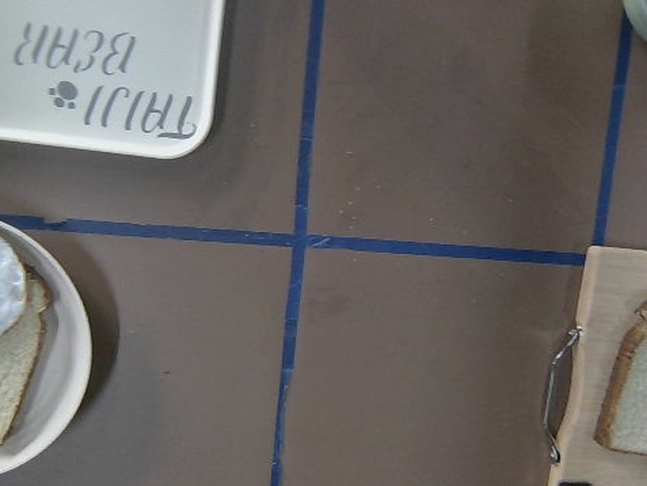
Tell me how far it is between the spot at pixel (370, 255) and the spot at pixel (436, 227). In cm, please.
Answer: Approx. 5.5 centimetres
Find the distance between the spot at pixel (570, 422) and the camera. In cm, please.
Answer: Approx. 50.1 centimetres
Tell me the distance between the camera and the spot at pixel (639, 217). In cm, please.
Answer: Approx. 50.3 centimetres
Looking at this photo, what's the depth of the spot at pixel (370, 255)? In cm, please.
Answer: Approx. 48.7 centimetres
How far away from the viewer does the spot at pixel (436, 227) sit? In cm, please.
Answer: Approx. 49.0 centimetres
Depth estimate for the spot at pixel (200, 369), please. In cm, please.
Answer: Approx. 48.5 centimetres
